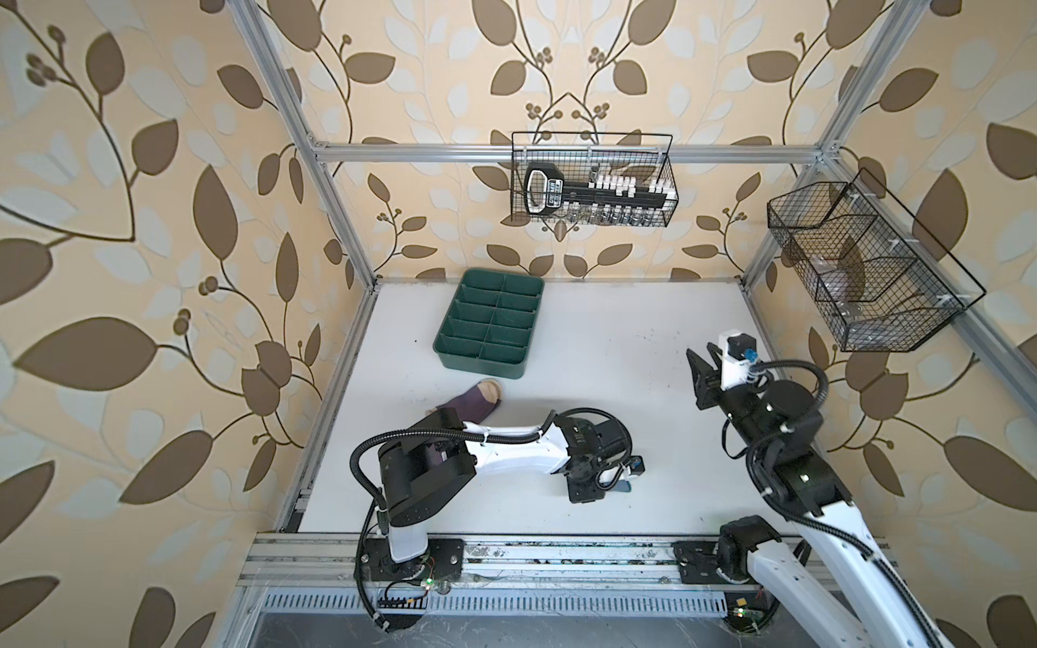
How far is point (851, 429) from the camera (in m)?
0.863
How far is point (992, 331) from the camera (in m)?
0.581
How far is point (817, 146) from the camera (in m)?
0.926
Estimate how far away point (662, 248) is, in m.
1.175
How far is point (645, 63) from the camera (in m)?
0.804
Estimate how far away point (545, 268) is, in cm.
122.9
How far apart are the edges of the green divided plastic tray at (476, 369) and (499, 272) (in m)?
0.311
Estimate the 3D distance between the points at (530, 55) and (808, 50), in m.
0.552
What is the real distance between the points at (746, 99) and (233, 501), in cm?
128.7
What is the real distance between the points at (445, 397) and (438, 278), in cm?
42.1
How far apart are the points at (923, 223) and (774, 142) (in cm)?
36.4
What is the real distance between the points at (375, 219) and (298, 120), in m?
0.285
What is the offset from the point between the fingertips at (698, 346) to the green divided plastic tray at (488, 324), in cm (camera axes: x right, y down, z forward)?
-41.1, -3.7, 33.0
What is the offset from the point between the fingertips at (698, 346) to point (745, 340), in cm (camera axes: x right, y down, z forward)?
1.5, -1.7, -12.9
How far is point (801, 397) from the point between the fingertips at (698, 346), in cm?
20.6
